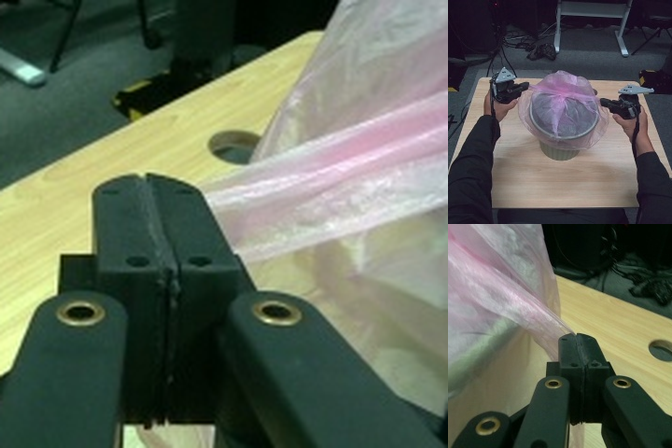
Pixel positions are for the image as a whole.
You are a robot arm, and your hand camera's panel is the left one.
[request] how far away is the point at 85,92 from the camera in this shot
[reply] 1.8 m.
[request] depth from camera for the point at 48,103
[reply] 1.7 m.
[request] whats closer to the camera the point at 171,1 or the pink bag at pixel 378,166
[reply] The pink bag at pixel 378,166.
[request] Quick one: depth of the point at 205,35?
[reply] 1.6 m.
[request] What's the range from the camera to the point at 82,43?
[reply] 2.0 m.
